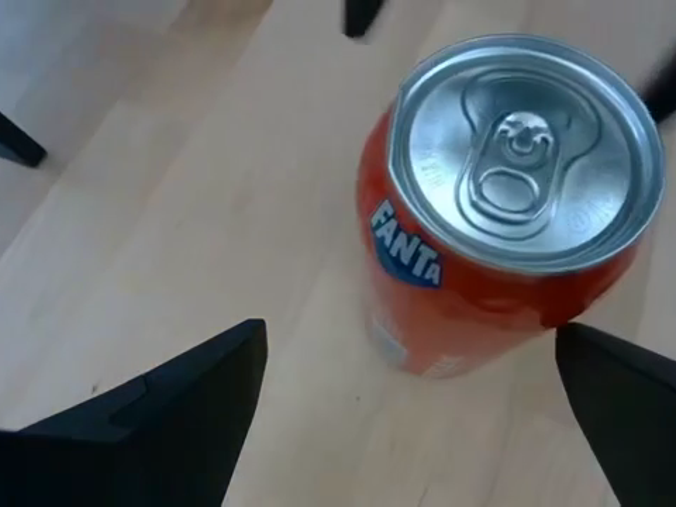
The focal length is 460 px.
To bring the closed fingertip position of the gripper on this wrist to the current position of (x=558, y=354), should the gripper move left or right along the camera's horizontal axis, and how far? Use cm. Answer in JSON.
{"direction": "right", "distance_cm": 3.5}

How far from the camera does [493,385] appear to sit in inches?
7.31

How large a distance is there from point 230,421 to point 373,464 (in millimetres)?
110

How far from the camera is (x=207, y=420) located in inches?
3.10

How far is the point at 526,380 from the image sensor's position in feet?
0.608

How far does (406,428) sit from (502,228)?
0.127 meters

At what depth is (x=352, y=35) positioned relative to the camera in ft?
0.472

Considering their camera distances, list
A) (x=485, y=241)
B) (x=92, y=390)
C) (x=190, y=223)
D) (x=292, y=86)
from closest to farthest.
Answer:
1. (x=485, y=241)
2. (x=92, y=390)
3. (x=190, y=223)
4. (x=292, y=86)

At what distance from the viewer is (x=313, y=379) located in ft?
0.628

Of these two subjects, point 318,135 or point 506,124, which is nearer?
point 506,124

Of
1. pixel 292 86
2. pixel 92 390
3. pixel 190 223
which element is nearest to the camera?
pixel 92 390

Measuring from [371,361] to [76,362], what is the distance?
12.5 centimetres

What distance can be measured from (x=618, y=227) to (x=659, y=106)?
0.161ft

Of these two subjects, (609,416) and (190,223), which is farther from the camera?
(190,223)

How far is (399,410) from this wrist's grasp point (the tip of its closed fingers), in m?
0.088

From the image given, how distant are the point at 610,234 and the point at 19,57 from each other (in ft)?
1.025

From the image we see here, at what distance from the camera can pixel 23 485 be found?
0.145 ft

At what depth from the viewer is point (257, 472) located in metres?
0.180

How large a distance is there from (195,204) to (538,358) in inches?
6.79

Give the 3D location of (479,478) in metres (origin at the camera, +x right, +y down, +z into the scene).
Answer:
(0.055, 0.088, 0.173)

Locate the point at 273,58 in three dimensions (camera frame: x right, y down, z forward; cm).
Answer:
(-3.5, -10.8, 25.6)

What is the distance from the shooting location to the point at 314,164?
23.0 cm

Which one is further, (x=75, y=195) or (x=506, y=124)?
(x=75, y=195)

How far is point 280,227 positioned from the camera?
21.8 cm

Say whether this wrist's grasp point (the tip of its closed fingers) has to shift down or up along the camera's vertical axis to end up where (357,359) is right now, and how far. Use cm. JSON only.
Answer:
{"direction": "down", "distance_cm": 2.5}

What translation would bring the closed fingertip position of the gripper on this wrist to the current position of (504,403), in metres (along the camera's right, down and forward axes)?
(0.051, 0.042, 0.074)

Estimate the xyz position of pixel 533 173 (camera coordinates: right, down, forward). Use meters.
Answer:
(0.037, -0.015, 0.083)
